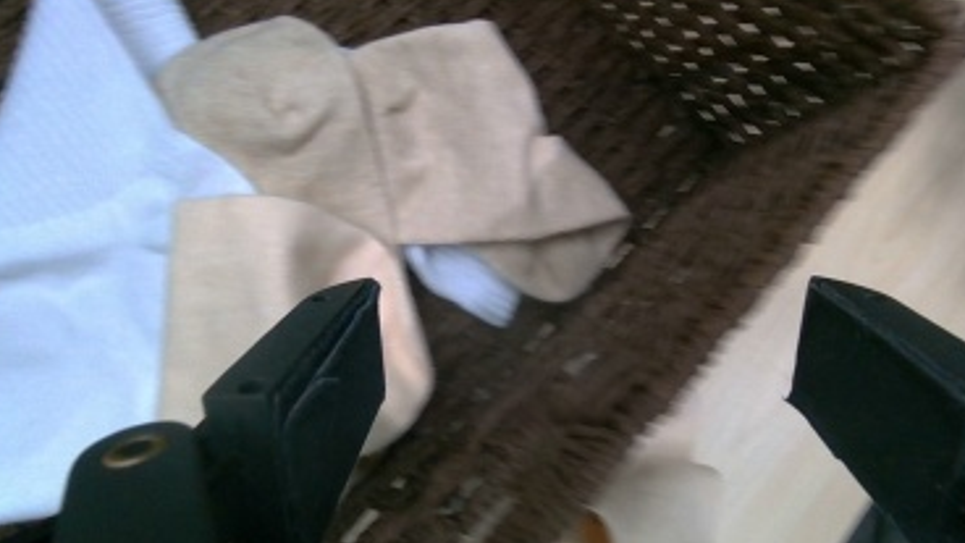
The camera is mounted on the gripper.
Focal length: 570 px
**Question:** Which of the beige sock seen at (386, 132) or the white sock seen at (452, 271) would throw a shadow covering more area if both stood equally far from a single light?
Options: the beige sock | the white sock
**Answer:** the beige sock

**Question:** If a banner gradually covered the image from the top down, which of the white sock seen at (452, 271) or the beige sock seen at (386, 132) would be hidden first?
Options: the beige sock | the white sock
**Answer:** the beige sock

**Question:** When carrying the beige sock seen at (386, 132) past obstacles, does the arm need less clearance than with the white sock seen at (452, 271)?
Options: no | yes
**Answer:** no

